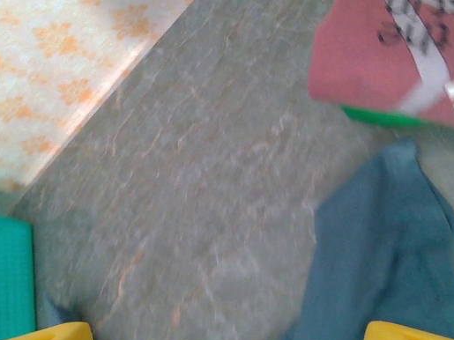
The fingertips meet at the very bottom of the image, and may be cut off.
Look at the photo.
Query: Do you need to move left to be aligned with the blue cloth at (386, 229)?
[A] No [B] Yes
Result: A
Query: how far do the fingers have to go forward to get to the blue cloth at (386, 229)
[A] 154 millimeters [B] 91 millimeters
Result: A
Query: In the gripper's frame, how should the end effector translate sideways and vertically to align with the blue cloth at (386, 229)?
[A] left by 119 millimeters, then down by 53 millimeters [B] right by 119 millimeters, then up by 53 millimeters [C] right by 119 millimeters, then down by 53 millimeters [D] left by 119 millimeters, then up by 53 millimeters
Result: C
